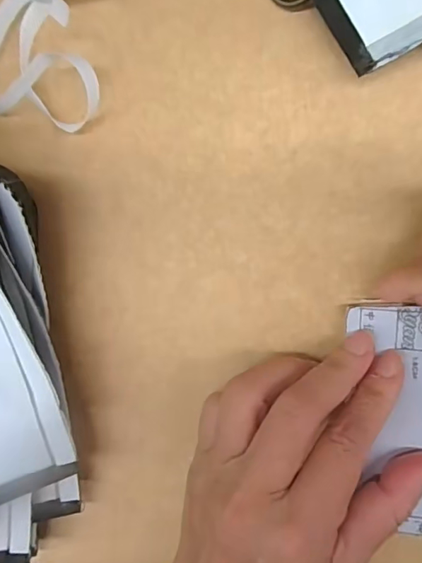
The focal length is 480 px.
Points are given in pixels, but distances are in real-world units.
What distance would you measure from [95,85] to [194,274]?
0.10 m

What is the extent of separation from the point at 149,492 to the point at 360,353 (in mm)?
133

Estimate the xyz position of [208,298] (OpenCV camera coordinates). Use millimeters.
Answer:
(-1, 8, 246)

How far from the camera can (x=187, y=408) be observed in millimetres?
251

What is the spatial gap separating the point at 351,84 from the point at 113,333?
17.3 cm

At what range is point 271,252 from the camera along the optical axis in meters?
0.24

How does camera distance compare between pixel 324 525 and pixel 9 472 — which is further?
pixel 9 472

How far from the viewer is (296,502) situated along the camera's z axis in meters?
0.19

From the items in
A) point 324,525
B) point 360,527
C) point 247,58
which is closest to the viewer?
point 324,525

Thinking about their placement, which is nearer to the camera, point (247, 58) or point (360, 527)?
point (360, 527)

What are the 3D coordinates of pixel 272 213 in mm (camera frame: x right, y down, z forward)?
(31, -34, 237)

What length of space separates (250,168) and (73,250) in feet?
0.33

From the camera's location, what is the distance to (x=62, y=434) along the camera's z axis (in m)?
0.23

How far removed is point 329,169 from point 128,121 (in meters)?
0.10

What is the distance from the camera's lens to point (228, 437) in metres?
0.21

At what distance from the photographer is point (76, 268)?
0.26 m

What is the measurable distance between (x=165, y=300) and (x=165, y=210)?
4.7 cm

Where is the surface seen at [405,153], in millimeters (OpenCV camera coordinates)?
(93, -61, 224)

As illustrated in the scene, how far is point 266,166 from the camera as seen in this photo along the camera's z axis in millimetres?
236

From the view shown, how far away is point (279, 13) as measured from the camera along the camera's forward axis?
0.745ft

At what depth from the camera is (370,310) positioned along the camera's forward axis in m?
0.22

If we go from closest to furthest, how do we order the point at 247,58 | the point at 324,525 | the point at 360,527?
the point at 324,525
the point at 360,527
the point at 247,58
